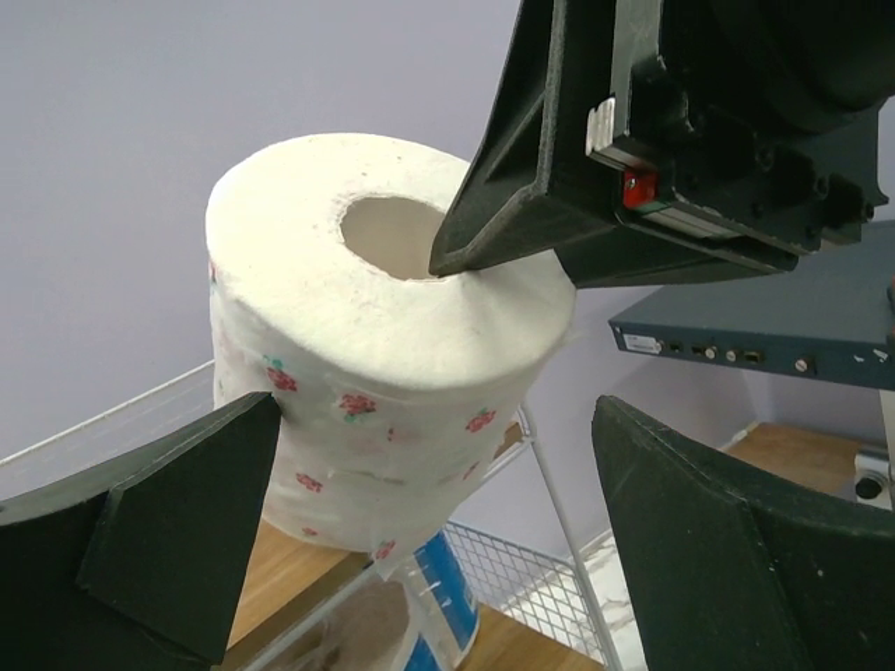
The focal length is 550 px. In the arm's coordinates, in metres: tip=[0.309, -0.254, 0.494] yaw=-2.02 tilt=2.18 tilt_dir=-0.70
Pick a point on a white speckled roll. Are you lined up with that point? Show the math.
White speckled roll: at (399, 371)
Where the gripper would land if lowered vertically: (427, 411)
Offset right in the image ≈ 0.000 m
Offset up in the image ≈ -0.014 m (as if seen from straight overhead; perspective puts the point's pixel above the landing spot)
Image right, in the arm's axes = (cos(yaw), sin(yaw)) = (cos(-2.02), sin(-2.02)) = (-0.434, -0.901)
Image up, in the arm's axes = (-sin(yaw), cos(yaw)) = (0.901, -0.434)
Move = offset right × image right + offset up × image up = 0.000 × (-0.434, -0.901) + (-0.014) × (0.901, -0.434) = (-0.013, 0.006) m
New position = tip + move = (0.309, -0.254) + (-0.013, 0.006) = (0.296, -0.248) m
Length of the move = √((-0.013)² + 0.006²) = 0.014 m
Lined up (within 0.02 m)? 0.014 < 0.02, so yes
